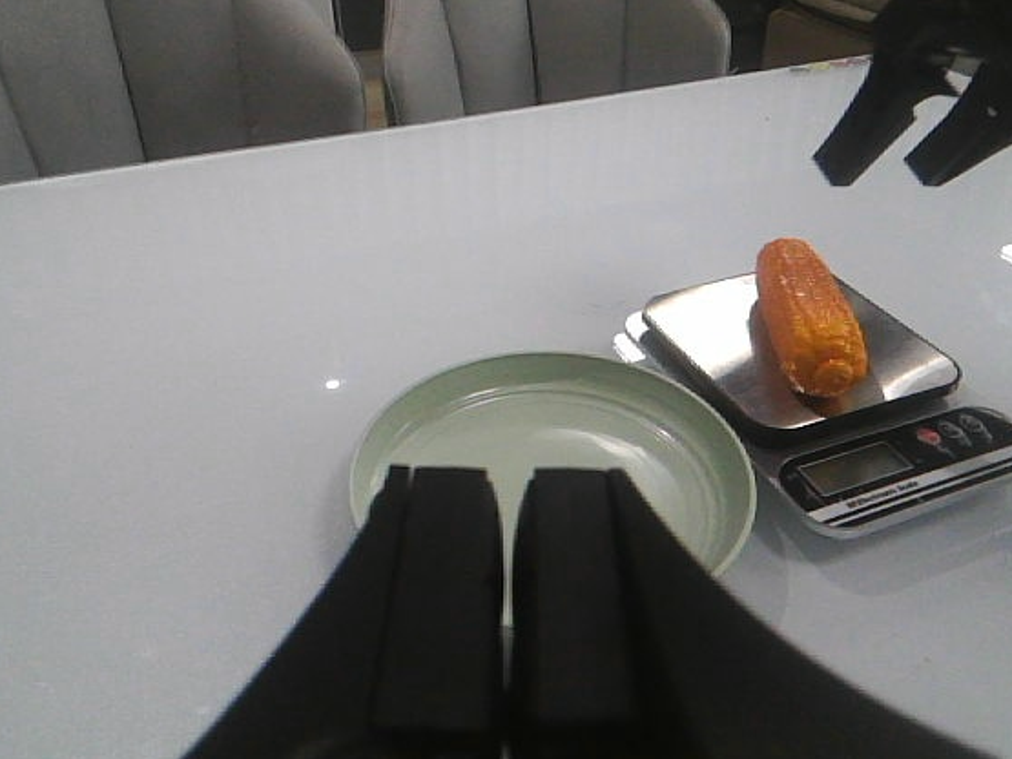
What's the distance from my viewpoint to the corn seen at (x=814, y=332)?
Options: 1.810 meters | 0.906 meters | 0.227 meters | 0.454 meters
0.454 meters
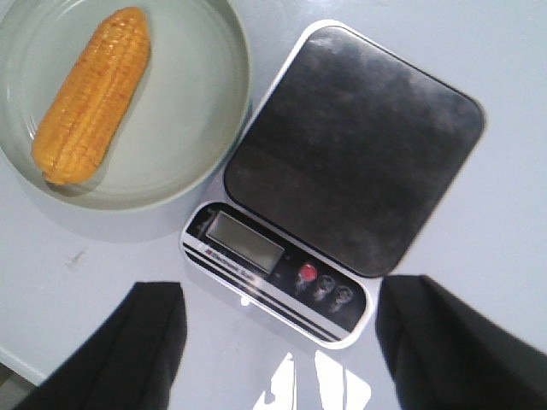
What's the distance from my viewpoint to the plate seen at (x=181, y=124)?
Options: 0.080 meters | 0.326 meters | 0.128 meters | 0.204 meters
0.326 meters
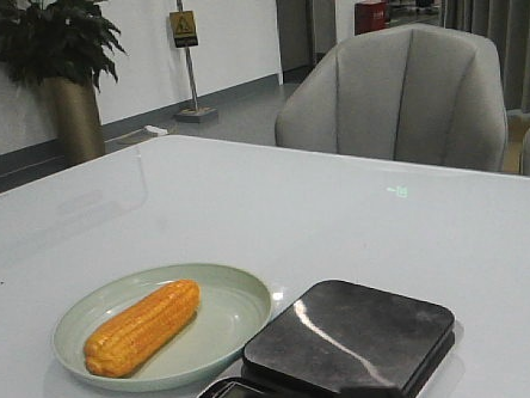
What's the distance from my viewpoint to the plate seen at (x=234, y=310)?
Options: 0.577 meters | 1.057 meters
0.577 meters
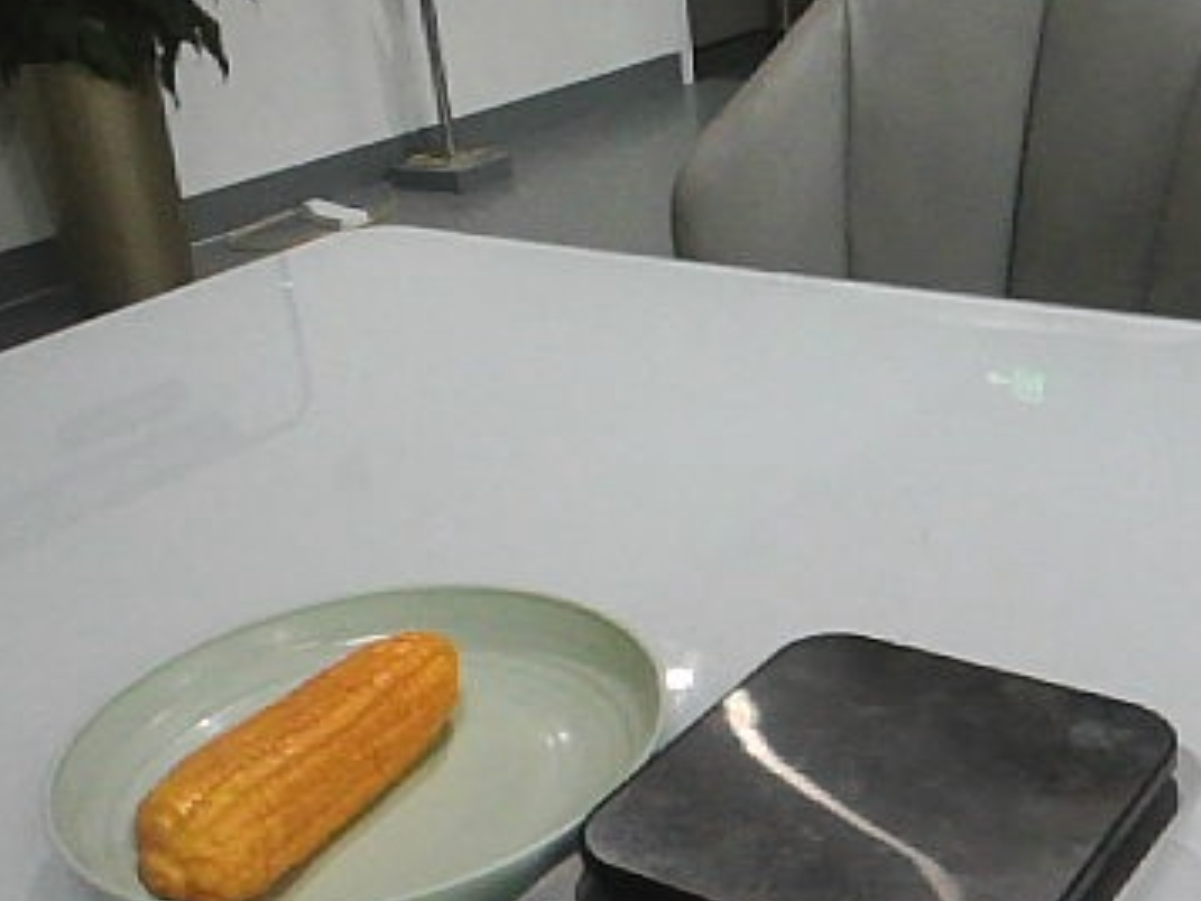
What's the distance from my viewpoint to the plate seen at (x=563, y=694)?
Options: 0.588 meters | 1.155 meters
0.588 meters
